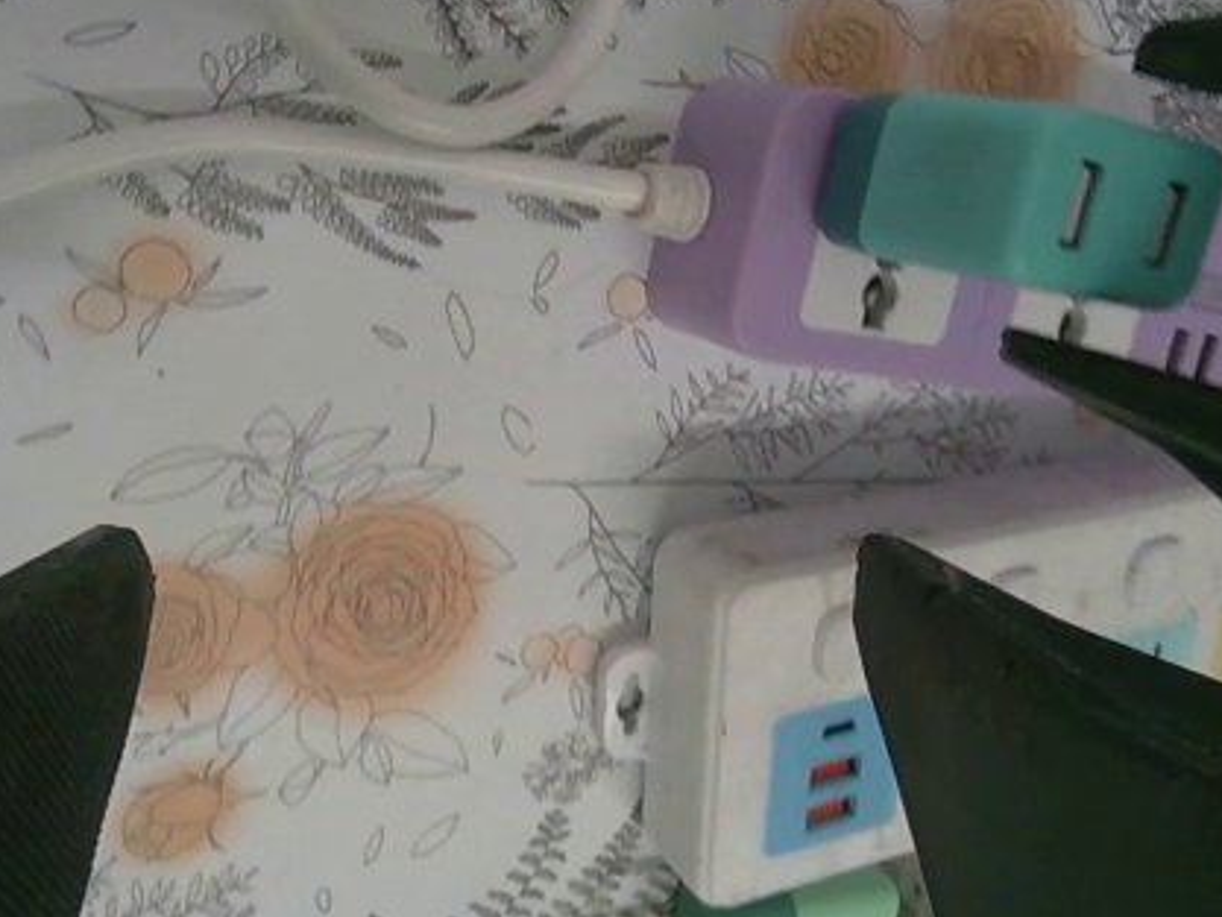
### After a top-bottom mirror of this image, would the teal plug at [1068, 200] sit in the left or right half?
right

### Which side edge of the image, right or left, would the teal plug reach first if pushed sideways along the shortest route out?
right

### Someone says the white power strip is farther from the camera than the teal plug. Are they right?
yes

